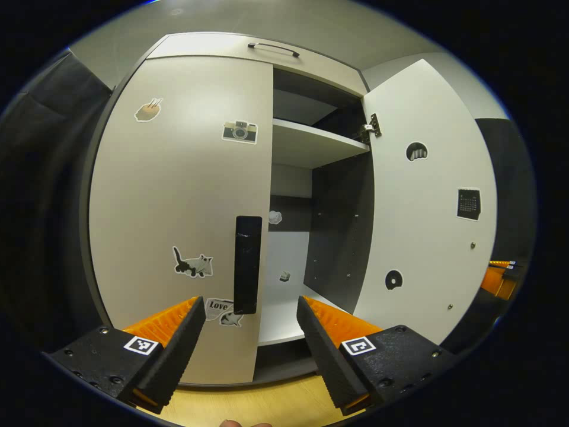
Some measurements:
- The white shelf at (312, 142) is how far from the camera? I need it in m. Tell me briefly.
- It's 0.376 meters away.
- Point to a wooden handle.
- I can't tell, because I don't see any wooden handle.
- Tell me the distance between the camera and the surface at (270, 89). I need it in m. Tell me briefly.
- The depth is 0.259 meters.
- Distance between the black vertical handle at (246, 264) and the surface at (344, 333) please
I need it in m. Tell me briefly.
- It comes to 0.150 meters.
